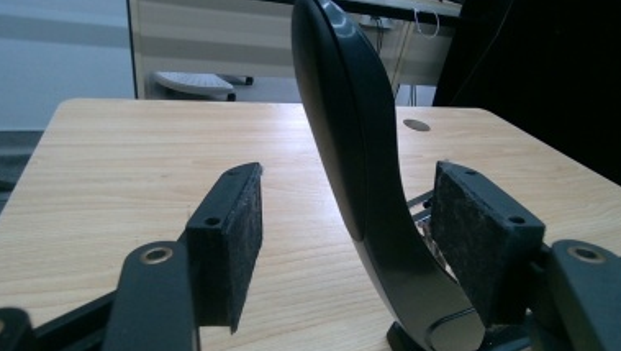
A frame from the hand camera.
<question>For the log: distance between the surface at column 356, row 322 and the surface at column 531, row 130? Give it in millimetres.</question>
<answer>They're about 1523 millimetres apart.</answer>
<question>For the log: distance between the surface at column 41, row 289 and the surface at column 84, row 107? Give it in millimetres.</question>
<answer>They're about 311 millimetres apart.</answer>
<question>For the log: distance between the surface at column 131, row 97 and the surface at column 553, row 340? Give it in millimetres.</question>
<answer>They're about 1560 millimetres apart.</answer>
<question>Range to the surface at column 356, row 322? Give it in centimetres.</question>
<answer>27.4 centimetres from the camera.</answer>
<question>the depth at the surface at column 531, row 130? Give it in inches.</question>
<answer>Around 57.9 inches.</answer>
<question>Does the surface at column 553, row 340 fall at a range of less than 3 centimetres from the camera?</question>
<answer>no</answer>
